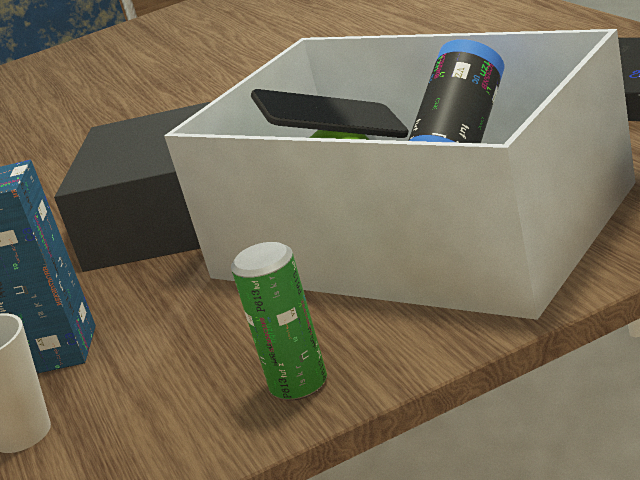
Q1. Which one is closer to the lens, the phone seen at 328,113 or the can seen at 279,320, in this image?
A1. the can

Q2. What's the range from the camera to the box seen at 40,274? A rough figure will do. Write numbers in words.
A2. one thousand eighty-one millimetres

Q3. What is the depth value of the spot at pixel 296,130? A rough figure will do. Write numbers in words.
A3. one thousand three hundred twenty-two millimetres

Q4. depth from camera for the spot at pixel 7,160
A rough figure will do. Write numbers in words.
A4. one thousand seven hundred thirteen millimetres

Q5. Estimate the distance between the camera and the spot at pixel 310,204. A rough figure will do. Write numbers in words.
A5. one thousand eighty-seven millimetres

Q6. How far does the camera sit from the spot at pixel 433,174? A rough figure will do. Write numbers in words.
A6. nine hundred eighty-eight millimetres

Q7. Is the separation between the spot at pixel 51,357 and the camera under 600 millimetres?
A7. no

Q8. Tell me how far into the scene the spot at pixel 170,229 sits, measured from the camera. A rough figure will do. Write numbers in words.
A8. one thousand two hundred eighty-three millimetres

